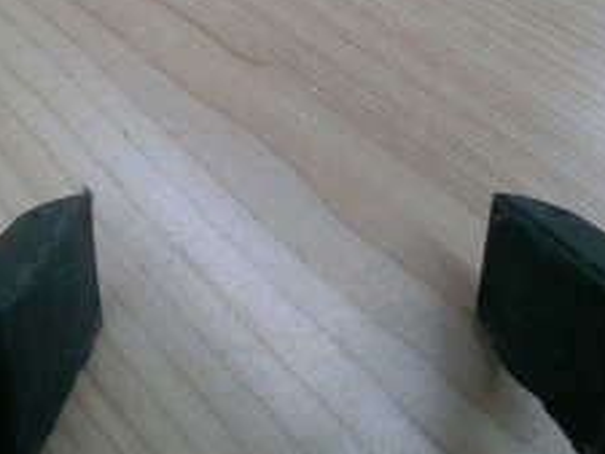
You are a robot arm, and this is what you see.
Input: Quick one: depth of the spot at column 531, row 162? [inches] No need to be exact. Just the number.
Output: 5
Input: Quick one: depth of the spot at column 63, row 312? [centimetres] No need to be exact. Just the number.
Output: 8
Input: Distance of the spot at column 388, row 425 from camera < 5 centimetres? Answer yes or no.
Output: no
